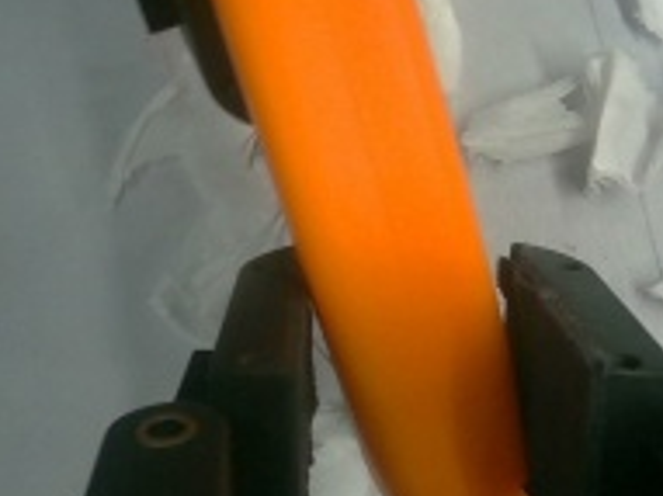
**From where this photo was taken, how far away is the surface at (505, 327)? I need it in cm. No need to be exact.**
9 centimetres from the camera.

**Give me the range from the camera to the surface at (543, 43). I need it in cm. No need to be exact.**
The depth is 20 centimetres.

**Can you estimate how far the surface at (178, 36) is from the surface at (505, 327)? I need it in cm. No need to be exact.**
I'd say 13 centimetres.

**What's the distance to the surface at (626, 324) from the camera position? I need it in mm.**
That's 80 millimetres.

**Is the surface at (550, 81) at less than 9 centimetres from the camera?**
no

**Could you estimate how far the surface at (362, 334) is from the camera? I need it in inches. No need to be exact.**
Its depth is about 4 inches.

